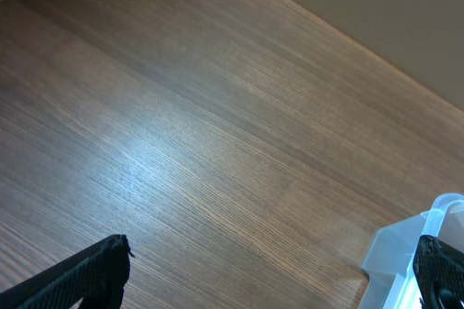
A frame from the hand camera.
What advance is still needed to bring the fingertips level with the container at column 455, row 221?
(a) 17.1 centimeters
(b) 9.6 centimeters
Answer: (a) 17.1 centimeters
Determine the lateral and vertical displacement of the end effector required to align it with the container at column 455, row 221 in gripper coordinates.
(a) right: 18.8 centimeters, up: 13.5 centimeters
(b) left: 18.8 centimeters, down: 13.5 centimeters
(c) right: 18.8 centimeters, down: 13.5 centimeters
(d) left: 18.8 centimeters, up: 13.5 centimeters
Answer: (c) right: 18.8 centimeters, down: 13.5 centimeters
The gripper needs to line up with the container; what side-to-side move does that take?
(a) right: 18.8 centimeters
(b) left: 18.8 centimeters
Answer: (a) right: 18.8 centimeters
